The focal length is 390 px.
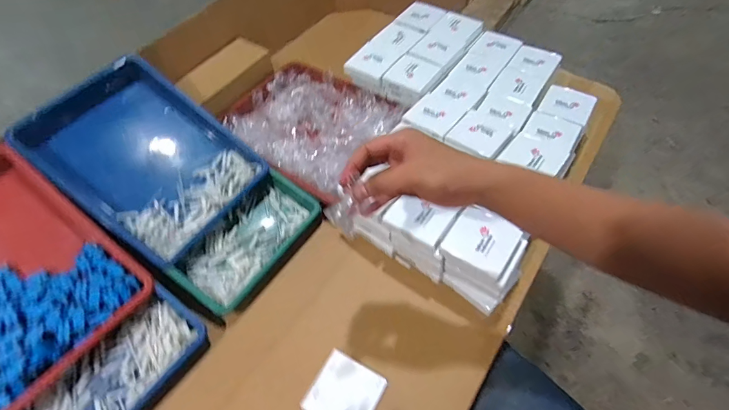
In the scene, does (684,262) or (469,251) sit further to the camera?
(469,251)

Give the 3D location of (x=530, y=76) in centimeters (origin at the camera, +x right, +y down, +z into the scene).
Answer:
(31.4, -24.4, 73.5)

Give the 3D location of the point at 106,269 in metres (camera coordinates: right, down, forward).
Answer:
(-0.377, 0.094, 0.569)

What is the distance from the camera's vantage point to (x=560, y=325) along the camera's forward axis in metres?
1.307

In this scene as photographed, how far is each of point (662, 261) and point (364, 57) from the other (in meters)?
0.610

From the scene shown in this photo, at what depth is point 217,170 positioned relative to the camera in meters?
0.675

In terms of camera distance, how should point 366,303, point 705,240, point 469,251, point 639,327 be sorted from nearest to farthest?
1. point 705,240
2. point 469,251
3. point 366,303
4. point 639,327

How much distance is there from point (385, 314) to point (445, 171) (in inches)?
11.14

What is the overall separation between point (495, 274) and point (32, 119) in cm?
72.0

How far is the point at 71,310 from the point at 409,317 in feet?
1.553

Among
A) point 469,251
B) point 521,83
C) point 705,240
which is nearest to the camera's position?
point 705,240

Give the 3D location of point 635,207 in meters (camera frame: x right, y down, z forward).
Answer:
(0.244, 0.003, 0.350)

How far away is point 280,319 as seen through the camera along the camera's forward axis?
591 millimetres

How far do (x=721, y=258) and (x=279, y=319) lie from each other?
1.711 ft

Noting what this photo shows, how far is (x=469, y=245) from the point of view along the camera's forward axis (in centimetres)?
53.0

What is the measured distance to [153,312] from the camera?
0.571 m

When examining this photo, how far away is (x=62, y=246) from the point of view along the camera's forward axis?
23.70 inches

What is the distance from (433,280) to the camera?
60.5 centimetres

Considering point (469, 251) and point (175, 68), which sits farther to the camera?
point (175, 68)

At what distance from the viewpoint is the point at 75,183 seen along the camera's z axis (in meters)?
0.591

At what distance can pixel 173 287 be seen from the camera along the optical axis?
1.885 feet

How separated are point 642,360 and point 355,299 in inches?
45.89
